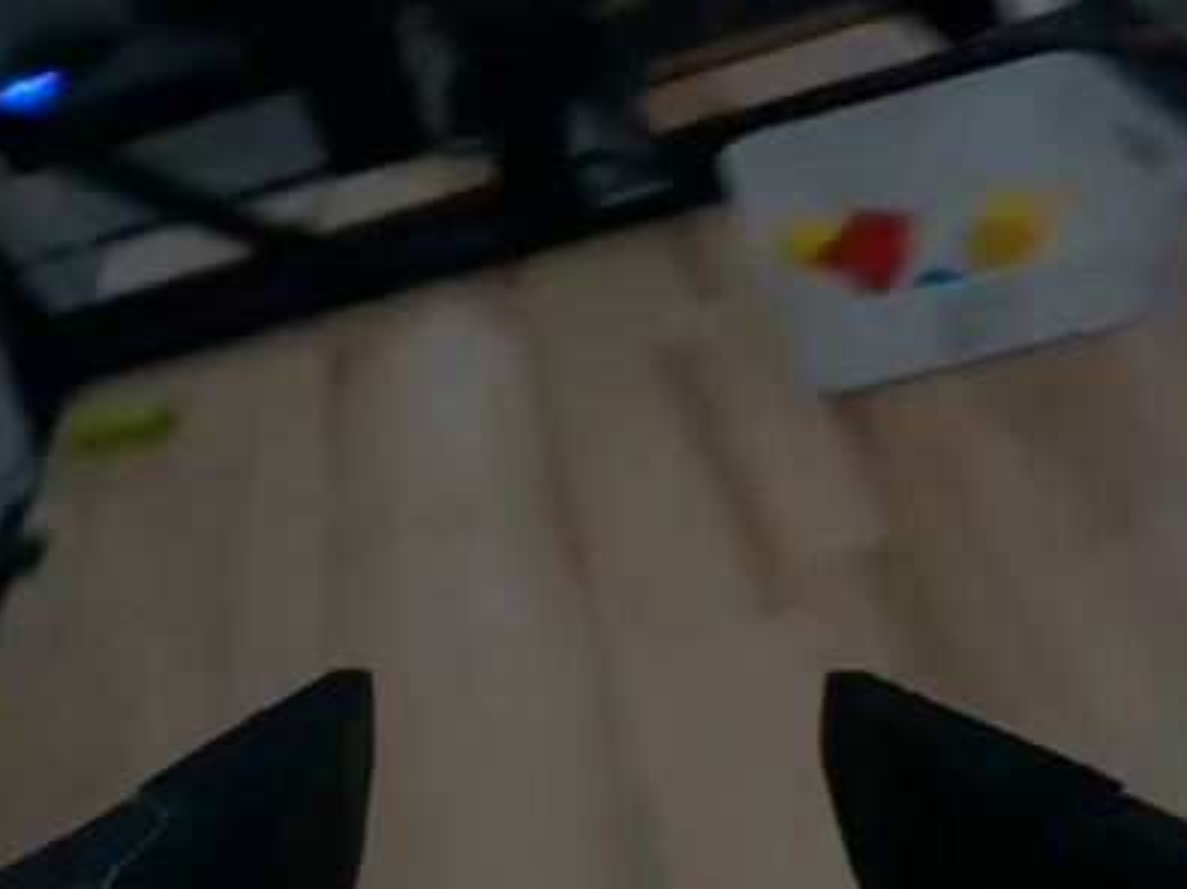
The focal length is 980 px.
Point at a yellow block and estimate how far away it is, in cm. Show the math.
Position in the image: (1008, 220)
Edge pixels: (969, 229), (1047, 229)
Apparent size = 1047 - 969 = 78 px
True size ~ 4.0 cm
Distance from the camera = focal length * true size / apparent size = 980 * 4.0 / 78 = 50.3 cm
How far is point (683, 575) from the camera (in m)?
0.451
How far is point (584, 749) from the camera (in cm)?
40.5
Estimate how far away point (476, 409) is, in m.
0.564
